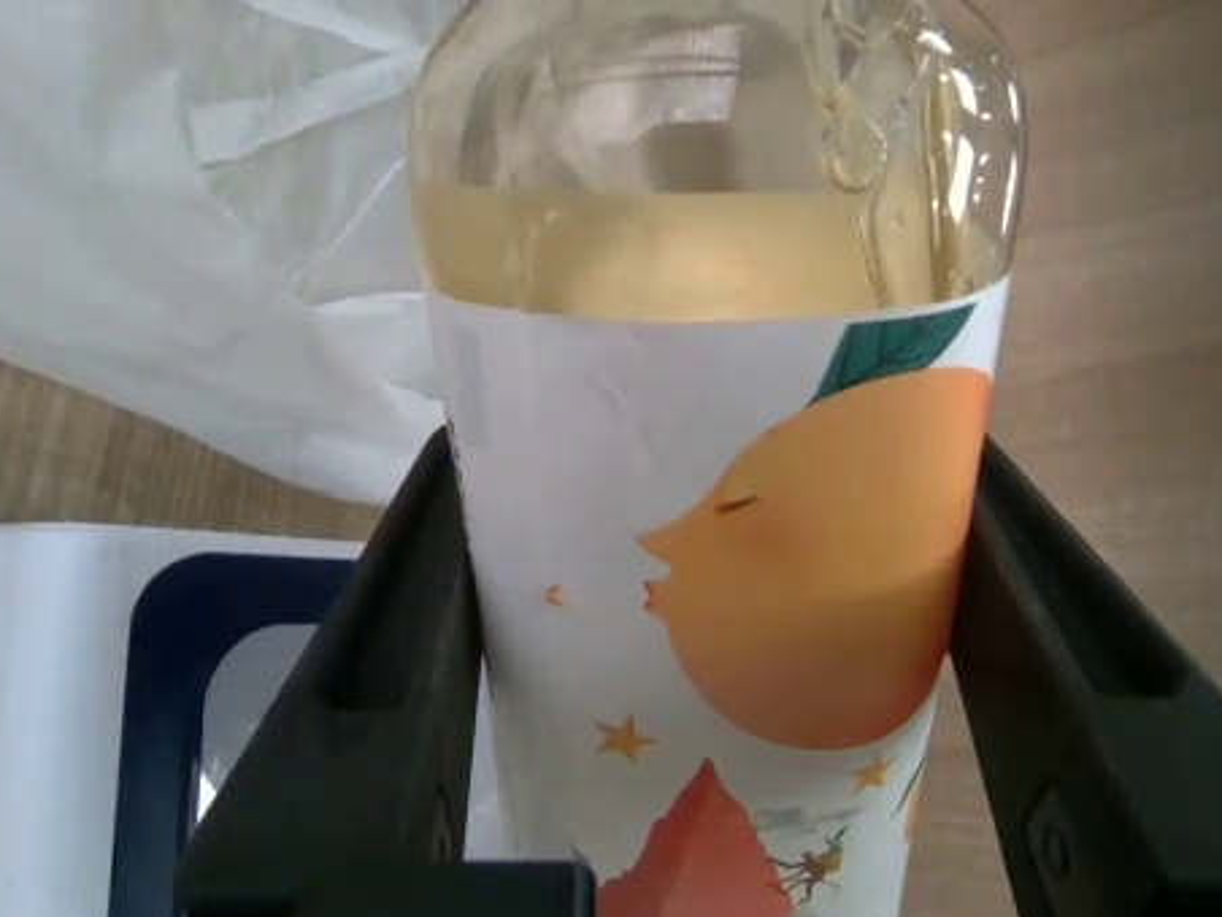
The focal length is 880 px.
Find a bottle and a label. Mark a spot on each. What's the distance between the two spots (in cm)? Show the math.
Bottle: pixel (715, 171), depth ≈ 7.2 cm
Label: pixel (720, 469), depth ≈ 7.9 cm
Gap across the image ≈ 2.4 cm
Depth gap = 7.9 - 7.2 = 0.7 cm
Total distance = sqrt(gap across the image^2 + depth gap^2) = sqrt(2.4^2 + 0.7^2) = 2.5 cm
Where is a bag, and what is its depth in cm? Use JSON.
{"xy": [90, 177], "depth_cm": 10.7}
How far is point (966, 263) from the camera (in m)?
0.079
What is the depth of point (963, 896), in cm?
37.1
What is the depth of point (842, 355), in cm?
7.5
